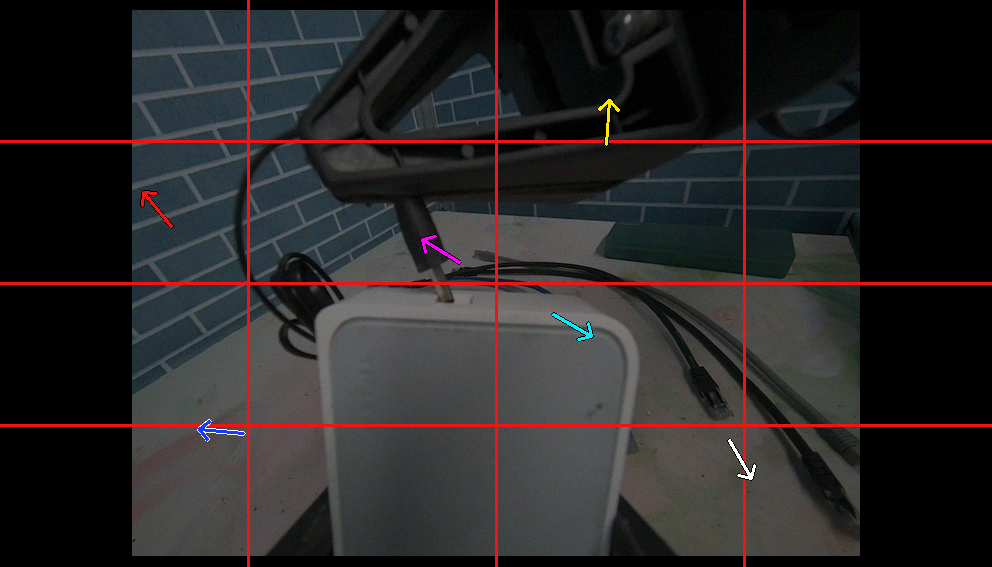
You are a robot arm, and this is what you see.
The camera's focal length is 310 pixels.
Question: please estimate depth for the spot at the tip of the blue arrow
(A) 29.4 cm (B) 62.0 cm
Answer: A

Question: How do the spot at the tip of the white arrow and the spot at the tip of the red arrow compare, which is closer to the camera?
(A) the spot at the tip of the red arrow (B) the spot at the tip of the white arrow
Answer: B

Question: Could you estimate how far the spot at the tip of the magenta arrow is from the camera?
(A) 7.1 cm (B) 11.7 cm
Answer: A

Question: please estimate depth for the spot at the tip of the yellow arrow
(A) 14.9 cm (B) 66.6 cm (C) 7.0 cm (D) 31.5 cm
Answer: C

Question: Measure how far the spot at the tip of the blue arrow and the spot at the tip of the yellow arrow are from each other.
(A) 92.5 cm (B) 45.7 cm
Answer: B

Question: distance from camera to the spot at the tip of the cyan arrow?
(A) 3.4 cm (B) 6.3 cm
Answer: B

